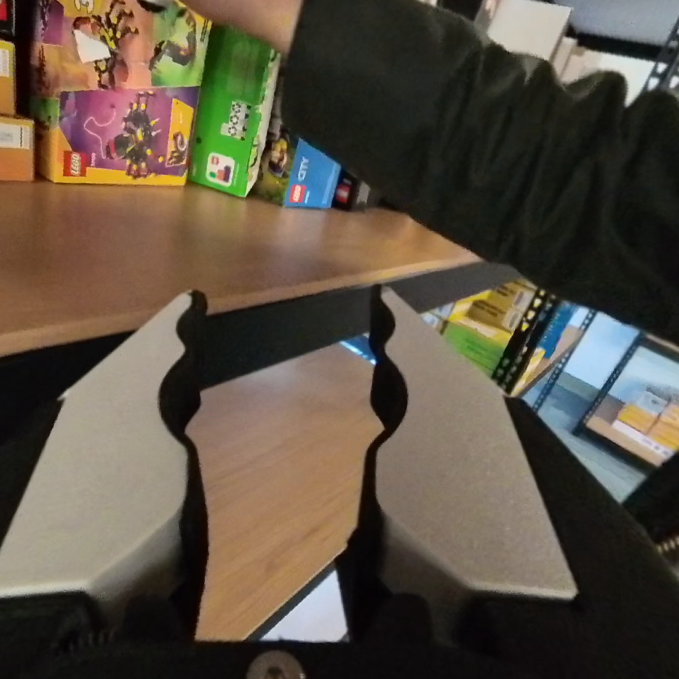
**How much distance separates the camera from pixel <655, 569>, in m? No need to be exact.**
0.07 m.

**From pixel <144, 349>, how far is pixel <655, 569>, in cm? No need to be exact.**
9 cm.

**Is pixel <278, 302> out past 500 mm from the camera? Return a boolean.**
False

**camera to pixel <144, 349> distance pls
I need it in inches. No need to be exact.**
4 in.

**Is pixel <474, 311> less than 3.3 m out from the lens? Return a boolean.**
True

